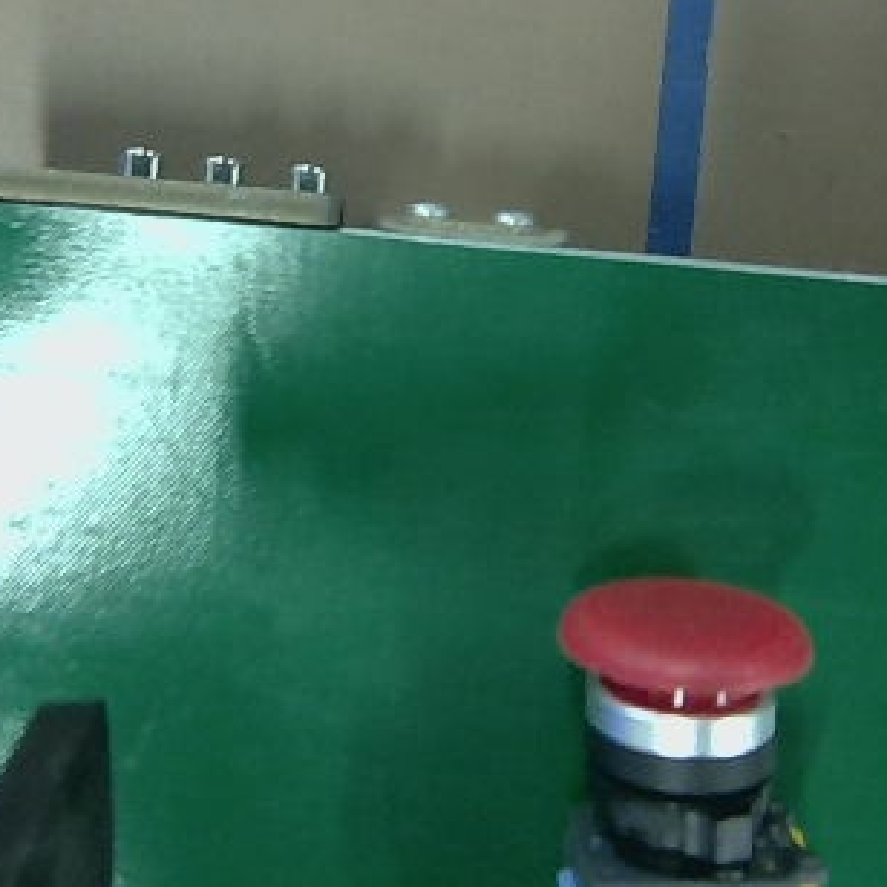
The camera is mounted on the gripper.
will need to grip the red cap at (683, 646), how wide is it
(Unit: centimeters) Format: JSON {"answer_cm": 2.3}
How much length does the red cap at (683, 646) have (centimeters)? Format: JSON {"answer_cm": 4.1}
